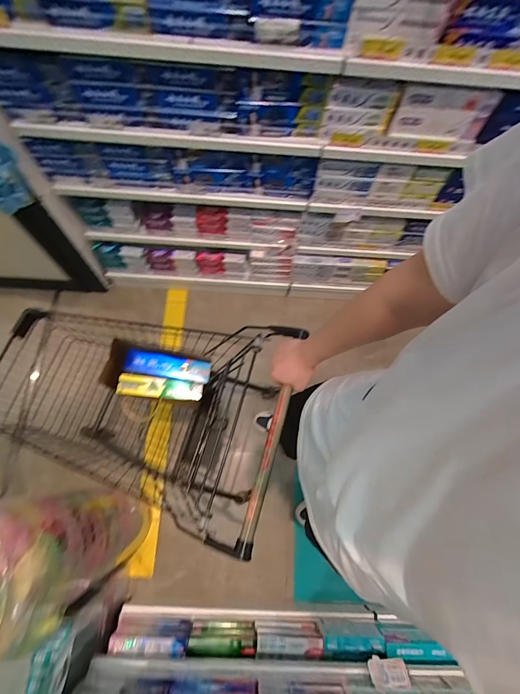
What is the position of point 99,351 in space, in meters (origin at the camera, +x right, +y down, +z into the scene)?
(-0.554, 0.016, 1.133)

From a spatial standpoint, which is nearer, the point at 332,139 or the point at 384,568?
the point at 384,568

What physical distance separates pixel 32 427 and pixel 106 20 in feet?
3.590

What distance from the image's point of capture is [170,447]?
1.153m

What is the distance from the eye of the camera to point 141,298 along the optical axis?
1767 mm

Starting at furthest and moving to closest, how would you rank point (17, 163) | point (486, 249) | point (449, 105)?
1. point (17, 163)
2. point (449, 105)
3. point (486, 249)

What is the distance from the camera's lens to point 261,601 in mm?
1260

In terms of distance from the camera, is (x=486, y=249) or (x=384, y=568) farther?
(x=384, y=568)

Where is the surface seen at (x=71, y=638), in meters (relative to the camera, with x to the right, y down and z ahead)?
(-0.481, 0.745, 0.842)

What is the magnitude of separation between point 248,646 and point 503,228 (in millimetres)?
1270

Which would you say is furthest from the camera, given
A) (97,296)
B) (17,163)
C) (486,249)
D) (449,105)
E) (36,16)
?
(97,296)

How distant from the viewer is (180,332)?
0.851 m

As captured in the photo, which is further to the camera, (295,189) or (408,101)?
(295,189)

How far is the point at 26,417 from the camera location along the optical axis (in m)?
1.000

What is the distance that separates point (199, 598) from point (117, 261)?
143.3 cm

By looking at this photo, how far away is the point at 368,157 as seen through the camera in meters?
1.021

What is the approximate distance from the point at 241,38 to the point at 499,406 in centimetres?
96.0

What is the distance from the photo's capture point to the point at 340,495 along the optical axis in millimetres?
422

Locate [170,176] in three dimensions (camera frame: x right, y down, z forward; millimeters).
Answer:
(-305, -581, 1124)

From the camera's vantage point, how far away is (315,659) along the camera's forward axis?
3.175ft

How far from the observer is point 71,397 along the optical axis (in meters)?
1.124

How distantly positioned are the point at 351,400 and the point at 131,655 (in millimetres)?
1019

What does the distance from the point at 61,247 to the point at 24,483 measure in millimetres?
1003
